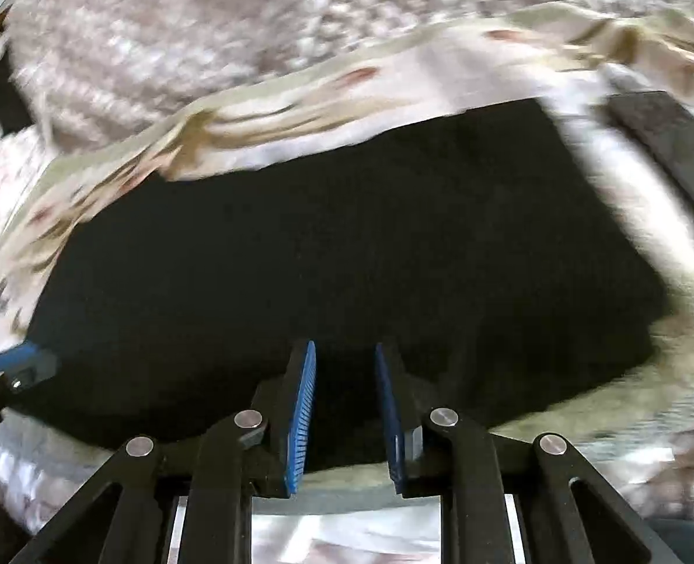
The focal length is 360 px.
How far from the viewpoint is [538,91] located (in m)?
0.210

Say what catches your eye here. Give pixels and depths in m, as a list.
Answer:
- pants [345, 242]: 0.170 m

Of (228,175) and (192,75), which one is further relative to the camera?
(192,75)

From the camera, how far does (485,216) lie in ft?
0.501

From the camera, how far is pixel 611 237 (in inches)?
5.01

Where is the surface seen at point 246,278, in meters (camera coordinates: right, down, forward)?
(-0.051, -0.002, 0.178)

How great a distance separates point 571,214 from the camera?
0.140 m

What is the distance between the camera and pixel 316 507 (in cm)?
12.0

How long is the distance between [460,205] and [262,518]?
16.6 cm

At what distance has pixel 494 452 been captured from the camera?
0.066m

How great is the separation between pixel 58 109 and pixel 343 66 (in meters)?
0.544

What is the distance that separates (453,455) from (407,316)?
0.075 m

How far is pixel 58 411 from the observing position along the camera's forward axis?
16.5cm

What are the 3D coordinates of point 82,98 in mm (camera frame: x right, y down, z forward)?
(-471, -316, 444)

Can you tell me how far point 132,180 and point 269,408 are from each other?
0.348 meters

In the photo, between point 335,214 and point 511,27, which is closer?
point 335,214

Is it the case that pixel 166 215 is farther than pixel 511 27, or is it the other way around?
pixel 511 27

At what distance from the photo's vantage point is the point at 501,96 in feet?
0.758
